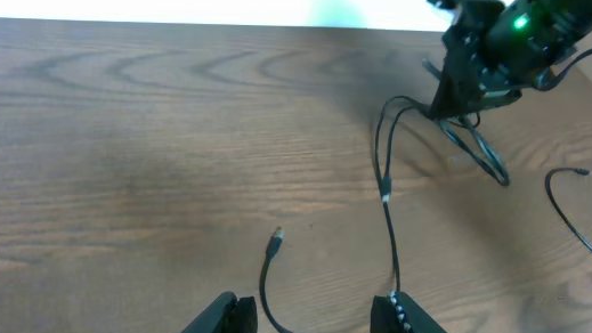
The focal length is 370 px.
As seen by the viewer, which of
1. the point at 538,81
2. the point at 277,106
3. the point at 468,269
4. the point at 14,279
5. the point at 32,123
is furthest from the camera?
the point at 277,106

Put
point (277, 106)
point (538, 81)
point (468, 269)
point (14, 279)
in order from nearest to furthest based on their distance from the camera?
point (538, 81)
point (14, 279)
point (468, 269)
point (277, 106)

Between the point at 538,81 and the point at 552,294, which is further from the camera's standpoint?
the point at 552,294

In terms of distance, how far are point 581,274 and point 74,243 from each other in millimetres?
665

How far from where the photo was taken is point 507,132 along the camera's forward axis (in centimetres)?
65.4

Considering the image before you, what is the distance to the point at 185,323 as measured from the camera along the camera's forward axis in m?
0.36

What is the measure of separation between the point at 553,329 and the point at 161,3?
70.7 cm

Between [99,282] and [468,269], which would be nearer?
[99,282]

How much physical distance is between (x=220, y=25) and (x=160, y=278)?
0.41 metres

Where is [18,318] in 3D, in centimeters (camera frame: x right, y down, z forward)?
(-24.4, 13.5, 33.1)

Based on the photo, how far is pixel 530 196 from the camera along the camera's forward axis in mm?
578

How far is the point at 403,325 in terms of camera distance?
8.0cm

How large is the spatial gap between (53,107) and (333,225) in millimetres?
365

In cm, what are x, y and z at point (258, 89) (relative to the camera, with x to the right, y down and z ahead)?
(-5.5, -11.3, 55.5)

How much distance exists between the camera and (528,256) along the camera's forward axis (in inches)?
20.15

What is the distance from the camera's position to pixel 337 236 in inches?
17.87

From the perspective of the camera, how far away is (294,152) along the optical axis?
0.51 meters

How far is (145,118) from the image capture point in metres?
0.48

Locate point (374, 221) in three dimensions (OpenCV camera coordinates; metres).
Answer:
(0.103, 0.073, 0.479)

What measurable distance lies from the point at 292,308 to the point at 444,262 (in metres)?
0.21

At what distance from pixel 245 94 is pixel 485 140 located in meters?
0.41

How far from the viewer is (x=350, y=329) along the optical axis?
15.57 inches

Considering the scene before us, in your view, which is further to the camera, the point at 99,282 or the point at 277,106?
the point at 277,106
